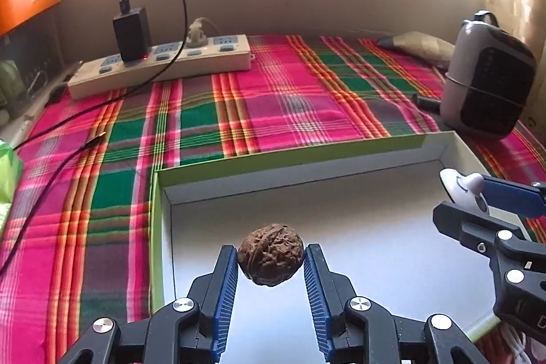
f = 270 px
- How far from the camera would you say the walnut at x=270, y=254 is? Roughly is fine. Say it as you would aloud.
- Four inches
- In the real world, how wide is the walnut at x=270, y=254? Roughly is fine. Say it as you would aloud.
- One inch
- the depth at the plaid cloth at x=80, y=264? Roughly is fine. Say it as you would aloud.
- Six inches
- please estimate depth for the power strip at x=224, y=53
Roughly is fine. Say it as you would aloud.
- Twelve inches
